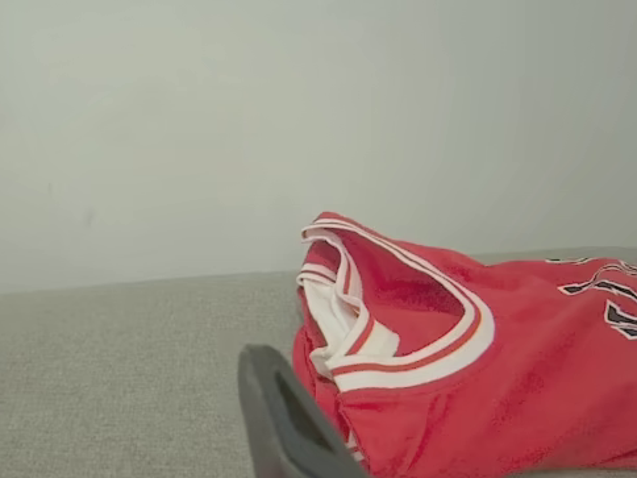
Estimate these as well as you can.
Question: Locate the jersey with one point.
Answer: (554,365)

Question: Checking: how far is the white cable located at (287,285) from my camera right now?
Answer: This image doesn't seem to have a white cable in it.

